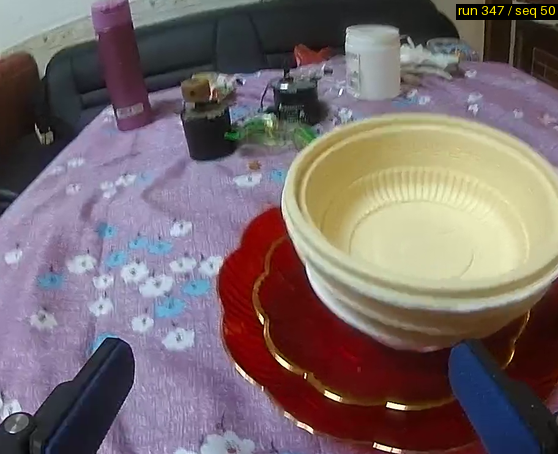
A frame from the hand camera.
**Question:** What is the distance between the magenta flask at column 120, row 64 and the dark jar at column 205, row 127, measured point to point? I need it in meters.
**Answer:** About 0.239 meters.

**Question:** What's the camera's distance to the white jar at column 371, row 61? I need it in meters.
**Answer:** About 0.501 meters.

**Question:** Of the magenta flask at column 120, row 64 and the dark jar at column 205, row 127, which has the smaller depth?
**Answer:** The dark jar.

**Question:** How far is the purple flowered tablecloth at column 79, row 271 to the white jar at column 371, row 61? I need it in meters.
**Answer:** About 0.464 meters.

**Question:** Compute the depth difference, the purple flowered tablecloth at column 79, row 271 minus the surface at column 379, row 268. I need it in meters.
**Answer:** About 0.159 meters.

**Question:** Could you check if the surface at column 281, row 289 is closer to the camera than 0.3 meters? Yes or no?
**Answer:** Yes.

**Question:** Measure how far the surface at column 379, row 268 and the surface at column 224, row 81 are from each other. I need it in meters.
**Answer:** About 0.550 meters.

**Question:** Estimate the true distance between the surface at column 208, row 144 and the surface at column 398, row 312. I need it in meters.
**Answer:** About 0.340 meters.

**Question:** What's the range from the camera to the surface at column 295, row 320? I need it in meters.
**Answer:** About 0.216 meters.

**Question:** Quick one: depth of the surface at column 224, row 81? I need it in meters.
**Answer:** About 0.601 meters.

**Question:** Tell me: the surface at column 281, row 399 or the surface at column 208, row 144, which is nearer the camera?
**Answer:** The surface at column 281, row 399.

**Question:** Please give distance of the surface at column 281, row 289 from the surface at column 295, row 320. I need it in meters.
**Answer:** About 0.022 meters.

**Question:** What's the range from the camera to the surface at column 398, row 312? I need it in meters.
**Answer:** About 0.135 meters.

